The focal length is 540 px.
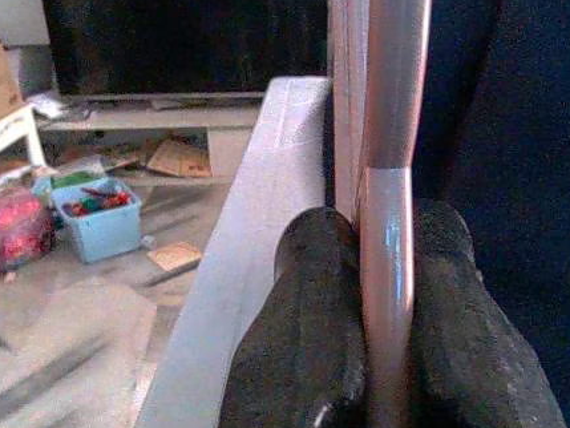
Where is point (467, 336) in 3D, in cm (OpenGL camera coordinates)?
(2.1, -1.4, -6.0)

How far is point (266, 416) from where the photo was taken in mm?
56

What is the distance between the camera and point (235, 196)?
386mm

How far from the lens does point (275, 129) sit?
0.525 meters

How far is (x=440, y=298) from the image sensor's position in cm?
6.4

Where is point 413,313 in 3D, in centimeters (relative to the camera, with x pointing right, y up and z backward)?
(1.6, -1.2, -6.6)

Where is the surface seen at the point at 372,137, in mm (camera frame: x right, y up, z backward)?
(11, 10, -67)

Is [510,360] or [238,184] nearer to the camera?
[510,360]

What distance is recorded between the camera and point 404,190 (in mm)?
69

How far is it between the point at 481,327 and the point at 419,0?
0.038 metres

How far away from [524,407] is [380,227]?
2.6 centimetres

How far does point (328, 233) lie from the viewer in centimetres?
7.8

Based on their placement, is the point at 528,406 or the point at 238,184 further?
the point at 238,184

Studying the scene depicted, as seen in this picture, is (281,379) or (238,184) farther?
(238,184)

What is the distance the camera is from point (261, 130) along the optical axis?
0.521m

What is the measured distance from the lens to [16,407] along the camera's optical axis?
1.196 meters

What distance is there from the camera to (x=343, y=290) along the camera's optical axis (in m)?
0.067

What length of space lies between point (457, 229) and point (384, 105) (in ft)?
0.076
